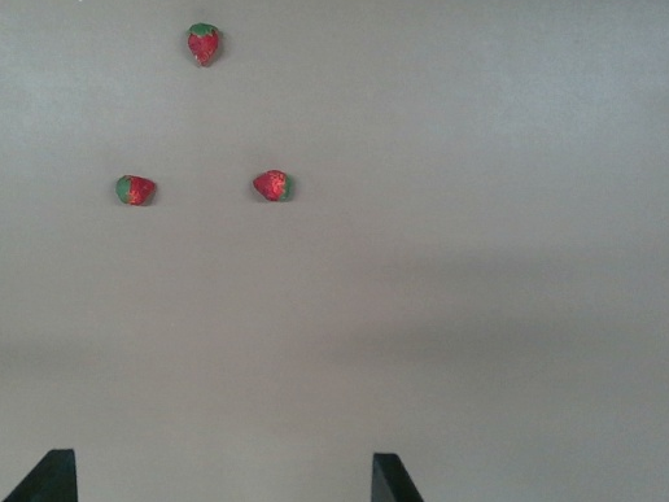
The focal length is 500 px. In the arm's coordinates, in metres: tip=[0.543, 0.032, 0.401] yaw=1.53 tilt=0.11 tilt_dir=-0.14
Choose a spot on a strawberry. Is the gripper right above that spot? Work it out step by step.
Strawberry: at (202, 35)
Spot straight below the gripper: (252, 253)
Gap right in the image ≈ -0.043 m
Gap up in the image ≈ 0.216 m
Image right, in the arm's axes = (cos(yaw), sin(yaw)) = (cos(1.53), sin(1.53)) = (0.041, 0.999)
Image up, in the arm's axes = (-sin(yaw), cos(yaw)) = (-0.999, 0.041)
Move = gap right · image right + gap up · image up = -0.043 · (0.041, 0.999) + 0.216 · (-0.999, 0.041) = (-0.218, -0.034) m
Goal = tip + move = (0.543, 0.032) + (-0.218, -0.034) = (0.325, -0.002) m
Length of the move = √((-0.218)² + (-0.034)²) = 0.221 m
Lined up (within 0.02 m)? 0.221 ≥ 0.02, so no
